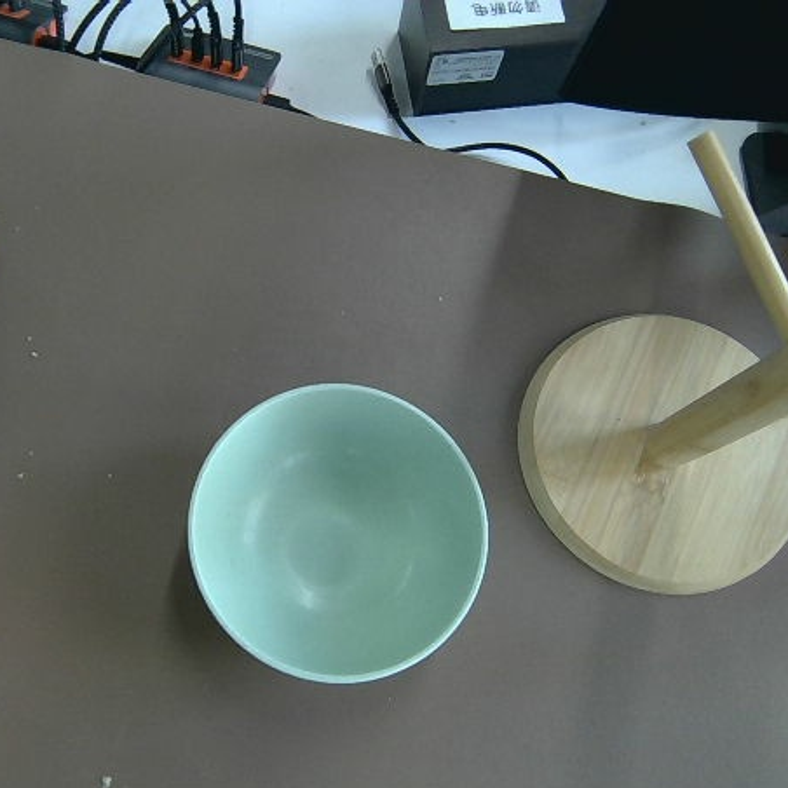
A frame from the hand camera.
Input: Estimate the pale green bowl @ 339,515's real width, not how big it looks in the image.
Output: 13.3 cm
